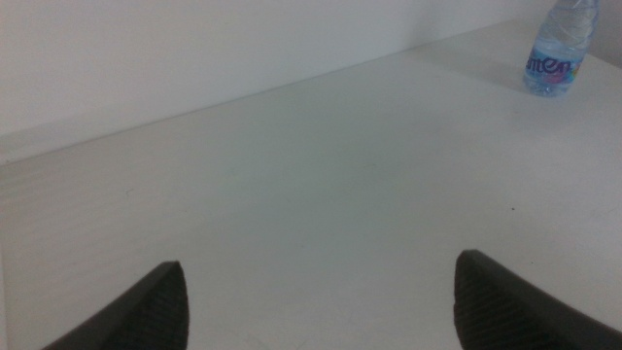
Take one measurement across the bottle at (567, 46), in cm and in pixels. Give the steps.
Actual span ≈ 6.3 cm
Endpoints: (537, 36), (585, 53)
Span in the image = √((585 - 537)² + (53 - 36)²) = 51 px
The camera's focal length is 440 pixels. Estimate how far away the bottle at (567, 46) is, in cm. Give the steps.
Distance from the camera = focal length × actual span / span in the image = 440 × 6.3 / 51 = 54.4 cm
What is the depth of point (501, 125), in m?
0.572
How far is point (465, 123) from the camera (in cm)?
58.0
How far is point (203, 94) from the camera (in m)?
0.606
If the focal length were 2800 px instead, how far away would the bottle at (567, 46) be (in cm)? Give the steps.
Distance from the camera = focal length × actual span / span in the image = 2800 × 6.3 / 51 = 345.9 cm
